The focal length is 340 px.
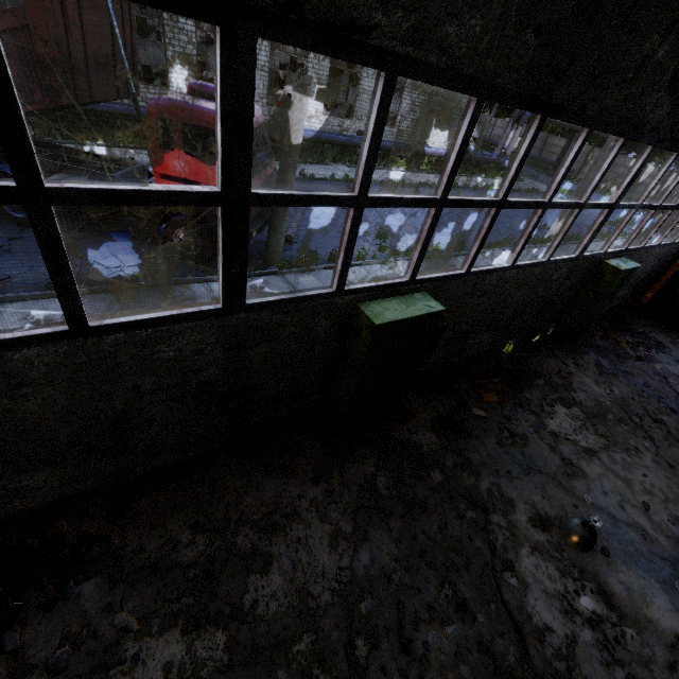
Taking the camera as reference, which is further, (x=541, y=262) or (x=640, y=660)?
(x=541, y=262)

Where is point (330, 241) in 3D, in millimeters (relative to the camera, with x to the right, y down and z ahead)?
(-332, -3609, 12484)

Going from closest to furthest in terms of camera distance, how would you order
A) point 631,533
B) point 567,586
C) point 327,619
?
point 327,619, point 567,586, point 631,533

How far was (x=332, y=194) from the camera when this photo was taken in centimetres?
345

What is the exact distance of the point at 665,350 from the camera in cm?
1104

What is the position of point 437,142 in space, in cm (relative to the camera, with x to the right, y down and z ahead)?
(955, -1915, 3303)

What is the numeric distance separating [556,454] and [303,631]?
18.1 ft

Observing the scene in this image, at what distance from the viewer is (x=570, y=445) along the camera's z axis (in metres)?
6.89

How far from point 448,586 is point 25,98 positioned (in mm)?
11674

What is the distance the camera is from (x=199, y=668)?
11.2ft

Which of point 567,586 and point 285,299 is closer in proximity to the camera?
point 285,299

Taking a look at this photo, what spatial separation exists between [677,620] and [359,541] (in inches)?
180

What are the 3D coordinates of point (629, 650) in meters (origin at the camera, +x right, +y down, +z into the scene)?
(3.70, 3.97, 4.32)

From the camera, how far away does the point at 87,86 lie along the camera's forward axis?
755 cm

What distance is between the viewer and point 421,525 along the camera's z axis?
197 inches

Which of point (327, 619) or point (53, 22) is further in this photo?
point (53, 22)

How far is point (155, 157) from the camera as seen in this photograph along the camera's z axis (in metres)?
7.62

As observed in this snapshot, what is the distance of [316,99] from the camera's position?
24.9 m

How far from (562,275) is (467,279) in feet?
12.2

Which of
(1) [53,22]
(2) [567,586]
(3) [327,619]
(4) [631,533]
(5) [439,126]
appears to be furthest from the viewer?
(5) [439,126]

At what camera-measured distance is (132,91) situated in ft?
26.4

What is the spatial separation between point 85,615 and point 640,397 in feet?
38.3

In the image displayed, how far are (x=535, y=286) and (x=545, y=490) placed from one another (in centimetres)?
417
